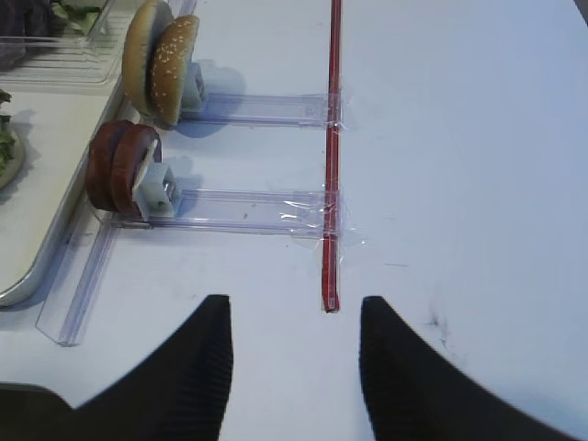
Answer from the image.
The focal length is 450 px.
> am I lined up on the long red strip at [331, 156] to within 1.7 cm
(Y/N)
N.
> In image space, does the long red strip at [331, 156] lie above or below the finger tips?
Above.
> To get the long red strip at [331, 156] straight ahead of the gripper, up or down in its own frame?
Down.
